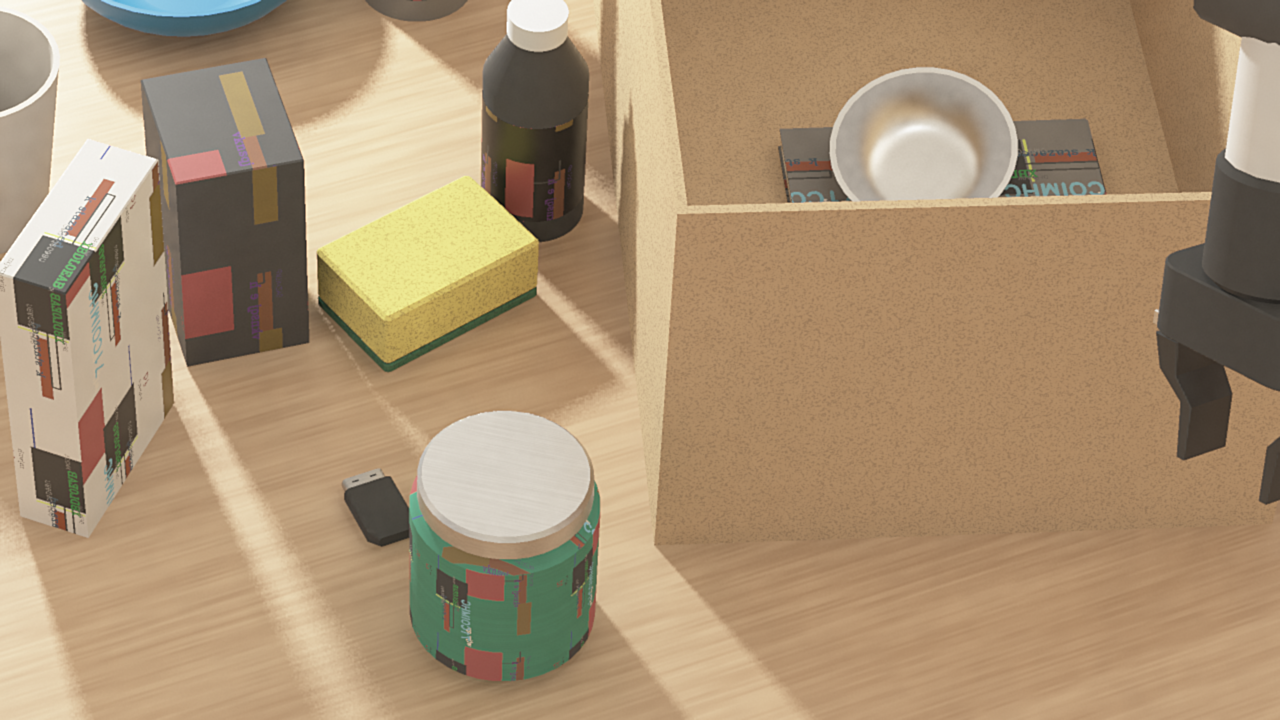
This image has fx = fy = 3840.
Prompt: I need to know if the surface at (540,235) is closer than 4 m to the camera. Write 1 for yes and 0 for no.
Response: 1

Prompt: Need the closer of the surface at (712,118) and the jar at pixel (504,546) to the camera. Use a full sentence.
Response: For the surface at (712,118) versus the jar at pixel (504,546), closer to the camera is the jar at pixel (504,546).

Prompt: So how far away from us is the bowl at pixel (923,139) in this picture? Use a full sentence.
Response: Along the camera's viewing axis, the bowl at pixel (923,139) is 1.99 m out.

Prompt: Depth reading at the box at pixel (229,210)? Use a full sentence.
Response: The estimated depth of the box at pixel (229,210) from the camera is 1.83 m.

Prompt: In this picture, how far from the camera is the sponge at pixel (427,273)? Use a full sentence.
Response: The sponge at pixel (427,273) is at a depth of 1.89 m.

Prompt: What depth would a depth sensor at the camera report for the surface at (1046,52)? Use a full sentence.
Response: By my estimate, the surface at (1046,52) is 2.08 m from the camera.

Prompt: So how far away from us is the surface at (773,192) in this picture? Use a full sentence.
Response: The surface at (773,192) lies at roughly 2.00 m from the camera.

